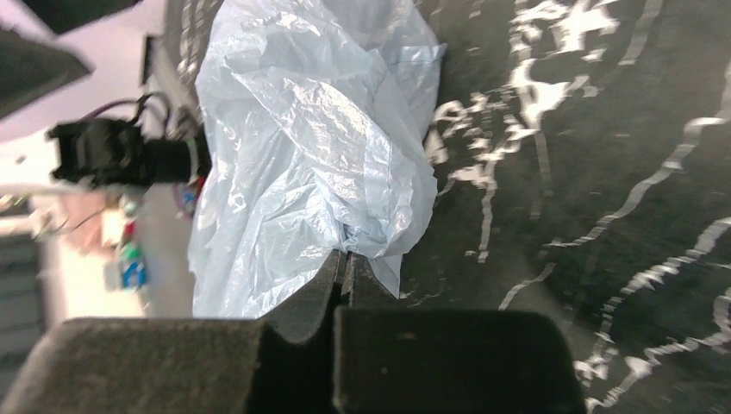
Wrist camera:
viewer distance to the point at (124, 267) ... 818 mm
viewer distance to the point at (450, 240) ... 218 mm
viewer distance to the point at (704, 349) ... 137 mm
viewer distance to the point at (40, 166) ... 397 mm
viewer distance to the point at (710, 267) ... 135 mm
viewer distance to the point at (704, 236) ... 135 mm
